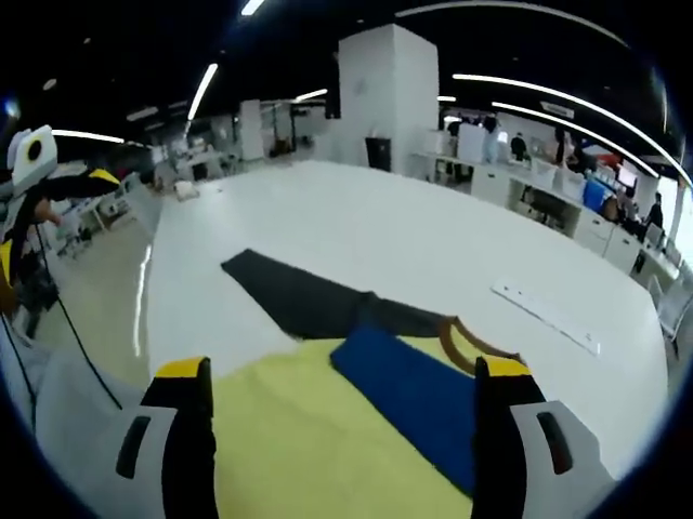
line length the surface at <431, 350> to the table at <433, 239>:
34cm
the table at <433, 239> or the surface at <357, 158> farther away:
The surface at <357, 158>
the surface at <147, 271> depth (from camera):
45cm
the surface at <349, 107> z-depth:
273cm
